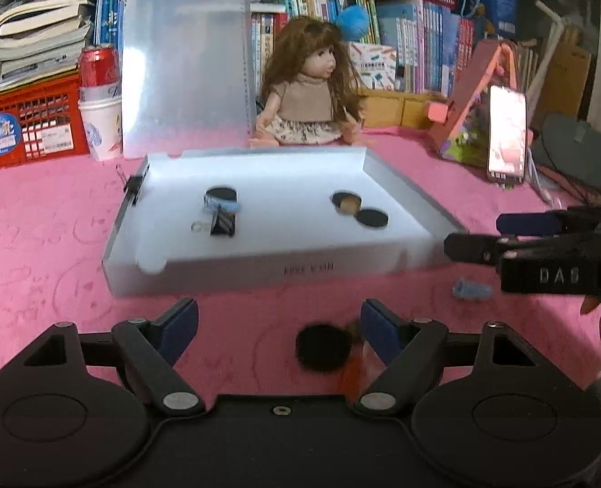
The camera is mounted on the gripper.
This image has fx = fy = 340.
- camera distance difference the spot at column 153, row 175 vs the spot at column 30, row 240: 12.9 cm
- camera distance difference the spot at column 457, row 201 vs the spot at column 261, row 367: 23.0 cm
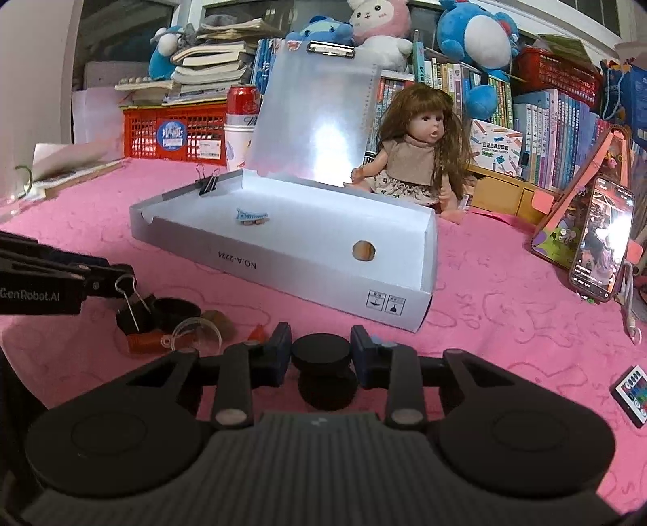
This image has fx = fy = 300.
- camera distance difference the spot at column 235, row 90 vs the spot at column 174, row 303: 32.3 cm
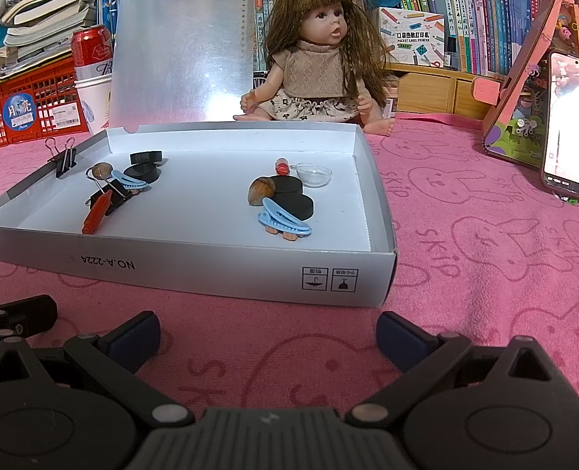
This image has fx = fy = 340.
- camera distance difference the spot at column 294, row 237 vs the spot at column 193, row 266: 5.3 cm
